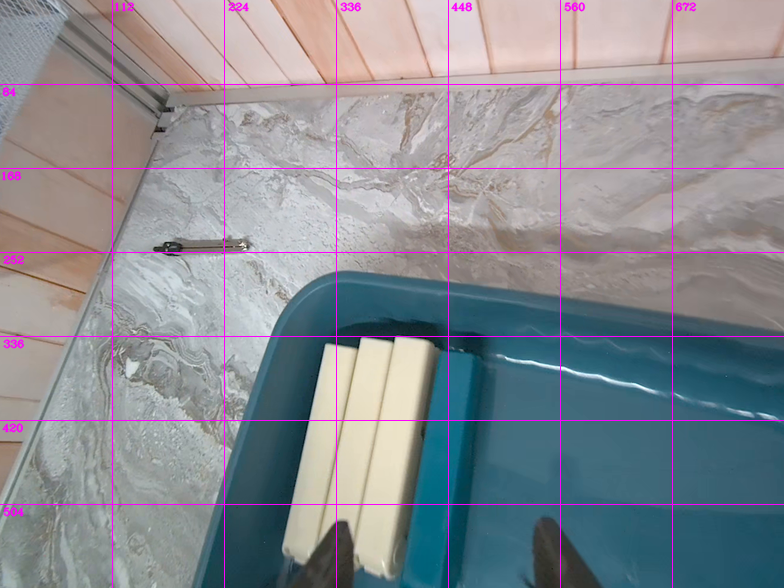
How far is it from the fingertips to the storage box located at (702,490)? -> 19.5cm
